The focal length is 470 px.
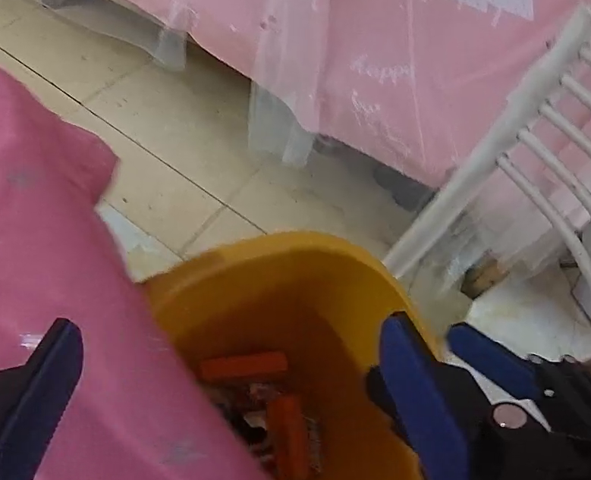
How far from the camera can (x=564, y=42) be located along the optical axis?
1.121 ft

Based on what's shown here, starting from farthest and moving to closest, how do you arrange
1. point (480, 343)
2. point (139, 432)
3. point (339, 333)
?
point (339, 333) > point (480, 343) > point (139, 432)

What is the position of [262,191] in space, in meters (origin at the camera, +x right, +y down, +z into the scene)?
(-0.083, -0.124, 1.190)

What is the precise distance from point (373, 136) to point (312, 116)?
14.4cm

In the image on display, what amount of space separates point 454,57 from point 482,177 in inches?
22.04

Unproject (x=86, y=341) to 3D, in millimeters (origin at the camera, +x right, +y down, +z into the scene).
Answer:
(-75, 38, 155)

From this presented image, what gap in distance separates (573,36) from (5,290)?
451 millimetres

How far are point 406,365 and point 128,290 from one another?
11.5cm

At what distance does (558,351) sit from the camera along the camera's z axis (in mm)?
1261

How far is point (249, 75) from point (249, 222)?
0.35 m

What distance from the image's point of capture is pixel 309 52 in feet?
3.08

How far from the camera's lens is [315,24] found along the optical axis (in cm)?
90.7

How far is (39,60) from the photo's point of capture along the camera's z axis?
46.62 inches

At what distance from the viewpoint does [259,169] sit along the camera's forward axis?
48.08 inches

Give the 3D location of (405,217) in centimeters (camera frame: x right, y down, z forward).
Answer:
(31.3, -6.1, 129.5)

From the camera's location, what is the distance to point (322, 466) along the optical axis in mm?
457

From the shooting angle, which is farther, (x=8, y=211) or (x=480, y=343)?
(x=480, y=343)

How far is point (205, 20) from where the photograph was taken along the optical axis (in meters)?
1.00

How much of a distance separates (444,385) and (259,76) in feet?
3.32

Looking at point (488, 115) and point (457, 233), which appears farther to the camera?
point (457, 233)

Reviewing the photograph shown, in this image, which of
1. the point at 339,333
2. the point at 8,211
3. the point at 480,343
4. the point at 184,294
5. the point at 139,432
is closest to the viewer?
the point at 139,432

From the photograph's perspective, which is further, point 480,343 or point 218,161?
point 218,161

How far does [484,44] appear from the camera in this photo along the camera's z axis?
871mm
